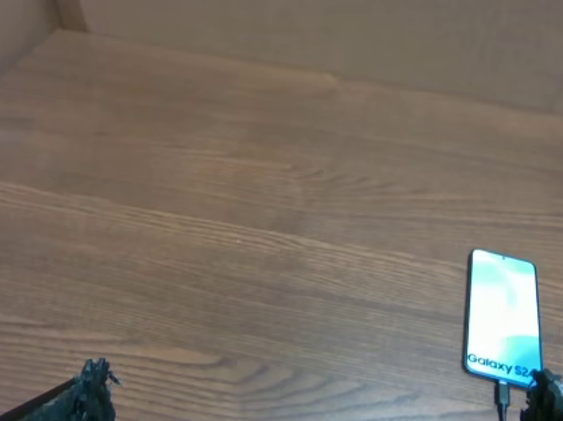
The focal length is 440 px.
approach-axis distance from the fingertips to the phone = 30.8 centimeters
the phone left-right relation to gripper = right
